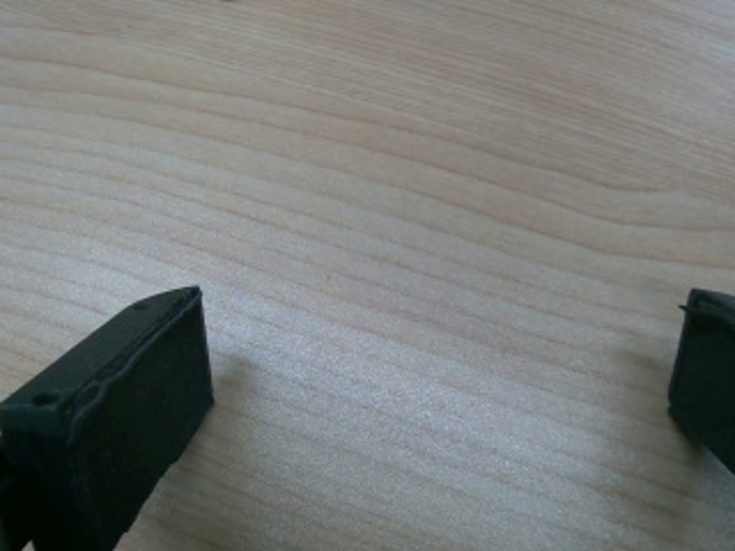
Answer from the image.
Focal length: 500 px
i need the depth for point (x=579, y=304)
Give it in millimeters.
Depth: 105 mm.

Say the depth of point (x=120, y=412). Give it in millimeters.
Roughly 63 mm.

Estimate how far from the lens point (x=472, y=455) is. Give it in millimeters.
93 mm, roughly.

